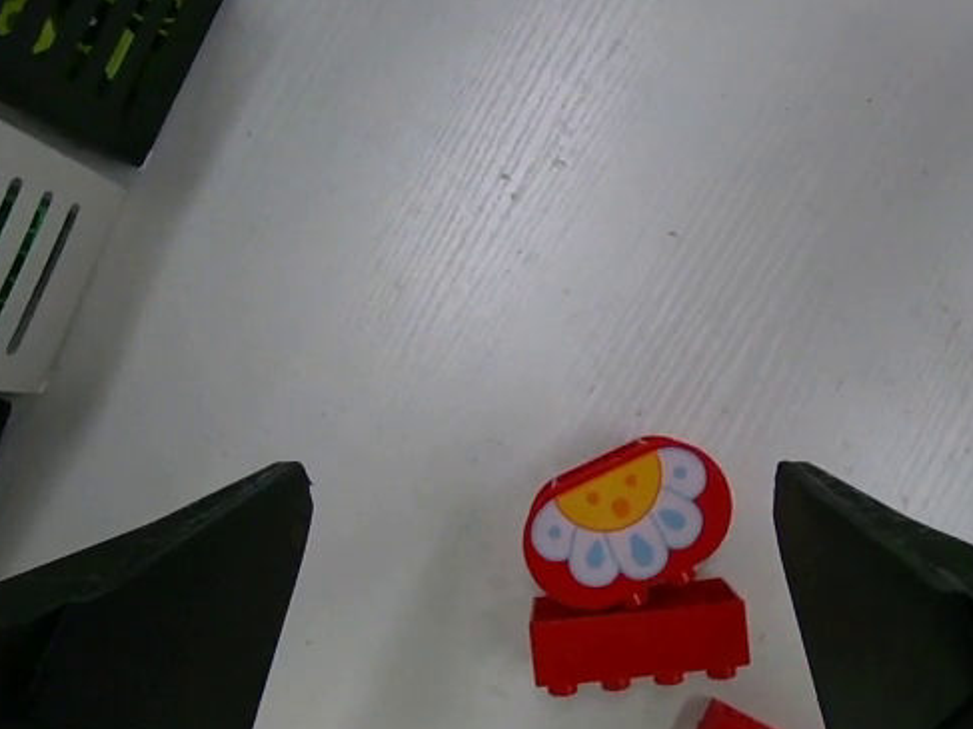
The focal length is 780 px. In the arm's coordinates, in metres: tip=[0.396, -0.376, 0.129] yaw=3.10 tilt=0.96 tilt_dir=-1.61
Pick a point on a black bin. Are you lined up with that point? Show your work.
Black bin: at (70, 10)
Spot straight below the gripper: (553, 464)
Offset right in the picture ≈ -0.124 m
Offset up in the picture ≈ 0.121 m
Picture right, in the arm's axes = (cos(yaw), sin(yaw)) = (cos(3.10), sin(3.10)) = (-0.999, 0.042)
Picture up, in the arm's axes = (-sin(yaw), cos(yaw)) = (-0.042, -0.999)
Move = offset right × picture right + offset up × picture up = -0.124 × (-0.999, 0.042) + 0.121 × (-0.042, -0.999) = (0.119, -0.126) m
New position = tip + move = (0.396, -0.376) + (0.119, -0.126) = (0.515, -0.502) m
Length of the move = √(0.119² + (-0.126)²) = 0.173 m
Lined up (within 0.02 m)? 0.173 ≥ 0.02, so no
